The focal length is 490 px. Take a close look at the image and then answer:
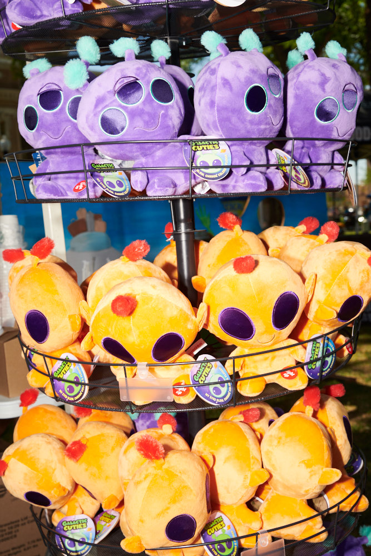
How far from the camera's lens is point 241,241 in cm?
99

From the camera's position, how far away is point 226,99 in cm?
79

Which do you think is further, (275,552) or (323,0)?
(323,0)

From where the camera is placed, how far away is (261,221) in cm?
253

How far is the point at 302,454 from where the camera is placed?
882 millimetres

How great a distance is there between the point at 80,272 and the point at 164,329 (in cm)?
91

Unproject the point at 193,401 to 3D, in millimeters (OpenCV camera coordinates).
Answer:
(14, 206, 810)

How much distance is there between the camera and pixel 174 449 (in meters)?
0.89

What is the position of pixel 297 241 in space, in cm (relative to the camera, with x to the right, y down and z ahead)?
(23, -8, 101)

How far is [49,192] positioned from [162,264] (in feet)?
1.09

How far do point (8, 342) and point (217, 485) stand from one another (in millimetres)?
767

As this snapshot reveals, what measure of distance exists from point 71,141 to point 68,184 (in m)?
0.10

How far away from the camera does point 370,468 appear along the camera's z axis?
2.21m

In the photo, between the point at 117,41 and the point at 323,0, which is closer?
the point at 117,41

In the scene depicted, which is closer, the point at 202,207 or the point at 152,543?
the point at 152,543

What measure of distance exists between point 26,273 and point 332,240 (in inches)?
23.9

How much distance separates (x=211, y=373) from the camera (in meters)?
0.77

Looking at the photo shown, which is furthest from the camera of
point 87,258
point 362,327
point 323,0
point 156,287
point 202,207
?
point 362,327

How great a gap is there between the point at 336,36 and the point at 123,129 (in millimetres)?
5313

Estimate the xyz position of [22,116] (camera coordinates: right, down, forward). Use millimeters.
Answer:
(-309, -306, 921)

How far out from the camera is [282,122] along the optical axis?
0.90 metres

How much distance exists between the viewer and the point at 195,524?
804 millimetres

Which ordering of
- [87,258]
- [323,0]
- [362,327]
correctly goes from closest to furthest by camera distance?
[87,258] → [323,0] → [362,327]
